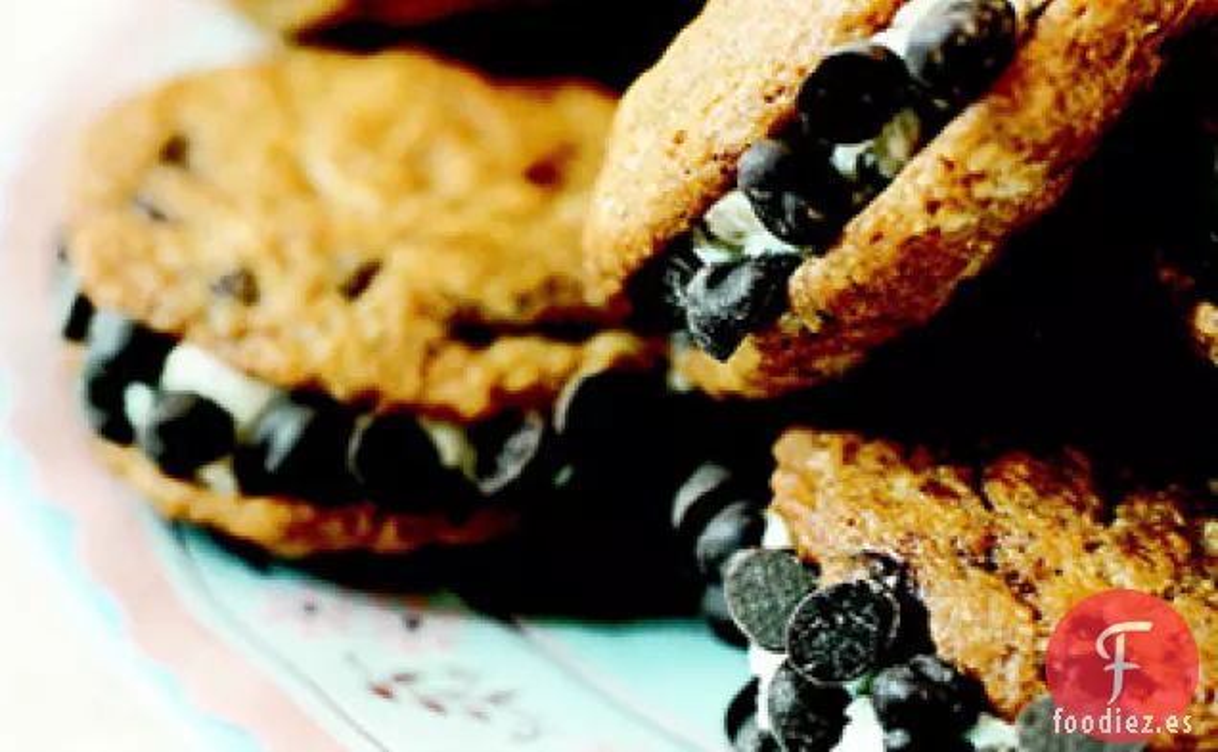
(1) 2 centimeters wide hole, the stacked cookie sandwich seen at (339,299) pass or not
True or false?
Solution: False
